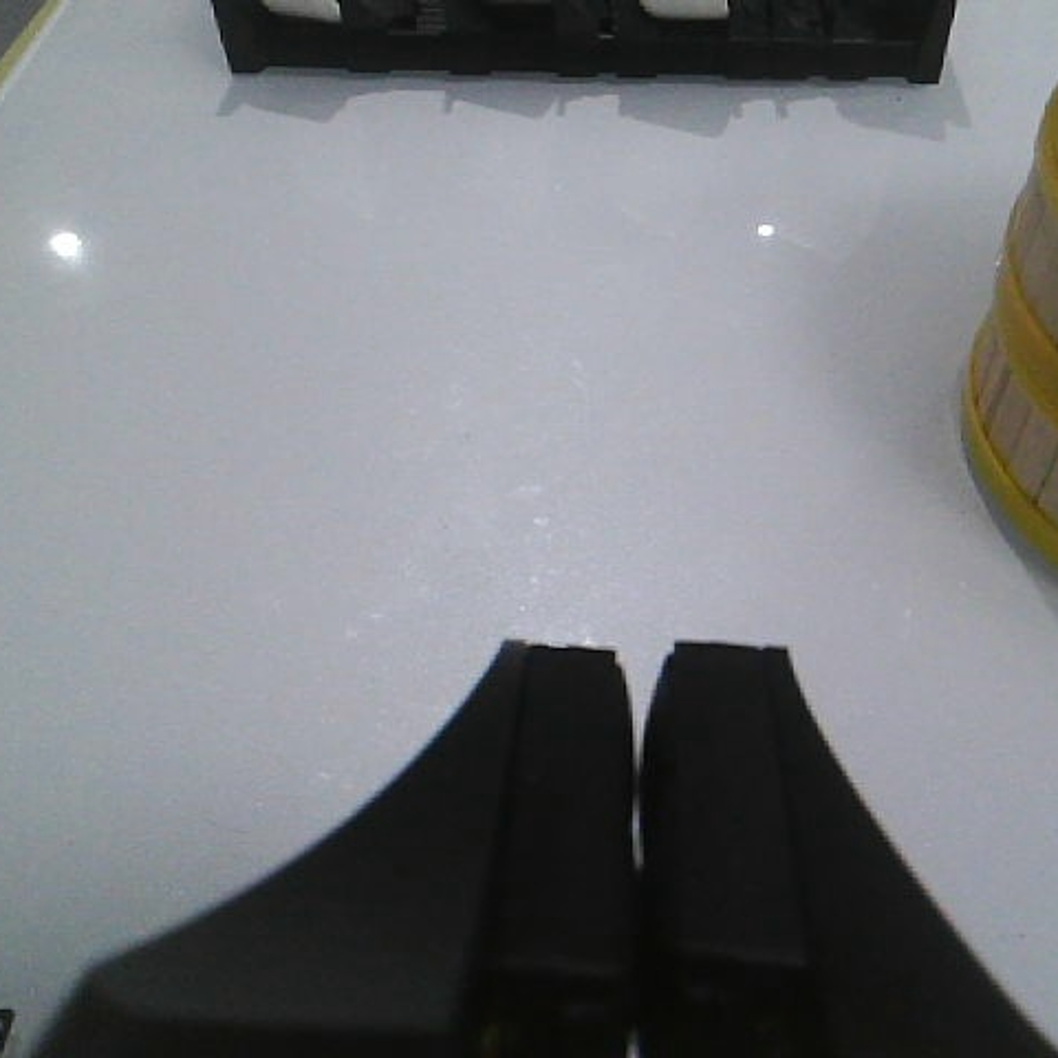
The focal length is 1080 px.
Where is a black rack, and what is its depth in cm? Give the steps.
Pixel: (574, 38)
Edge pixels: (223, 41), (946, 41)
Size in the image = 946 - 223 = 723 px
Physical size ≈ 39.9 cm
Distance = focal length * physical size / size in the image = 1080 * 39.9 / 723 = 59.6 cm
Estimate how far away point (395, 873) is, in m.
0.075
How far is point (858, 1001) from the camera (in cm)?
6.8
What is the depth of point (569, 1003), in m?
0.072
